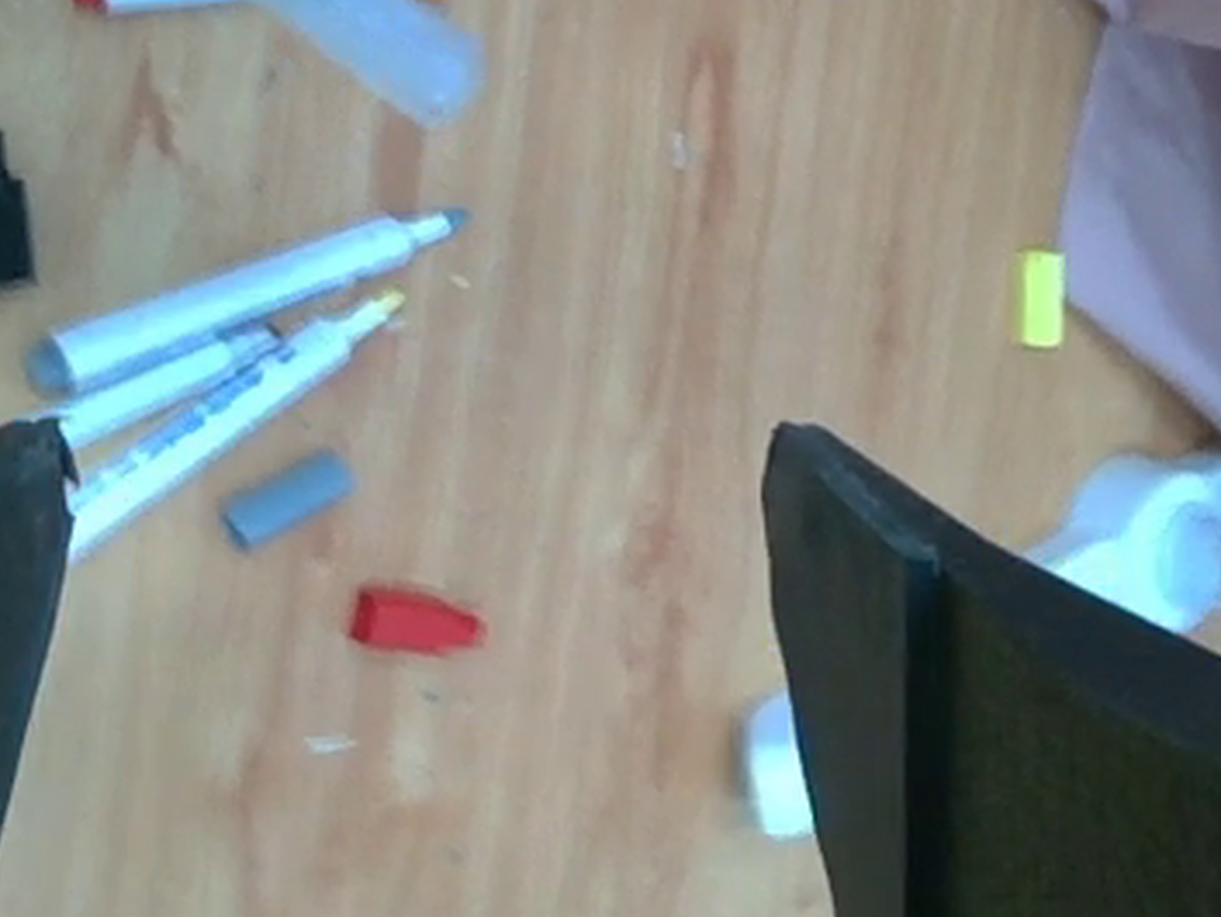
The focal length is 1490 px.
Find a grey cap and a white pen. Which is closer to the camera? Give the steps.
Grey cap: pixel (306, 489), depth ≈ 35.0 cm
White pen: pixel (91, 351), depth ≈ 31.8 cm
Comparison: 31.8 < 35.0
Closer to the camera: white pen
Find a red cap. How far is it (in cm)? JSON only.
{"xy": [406, 624], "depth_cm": 36.4}
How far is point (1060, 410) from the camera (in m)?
0.500
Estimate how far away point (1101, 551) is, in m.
0.484
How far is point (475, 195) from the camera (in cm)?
37.7
